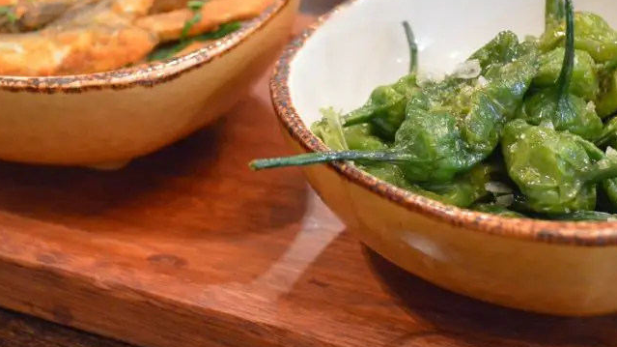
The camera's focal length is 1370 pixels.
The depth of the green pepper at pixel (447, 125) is 0.371 m.
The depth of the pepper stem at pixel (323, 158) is 0.361 m.
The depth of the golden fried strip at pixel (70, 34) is 0.436 m.
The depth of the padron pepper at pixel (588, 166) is 0.363 m.
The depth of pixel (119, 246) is 0.412 m.
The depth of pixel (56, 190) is 0.440 m.
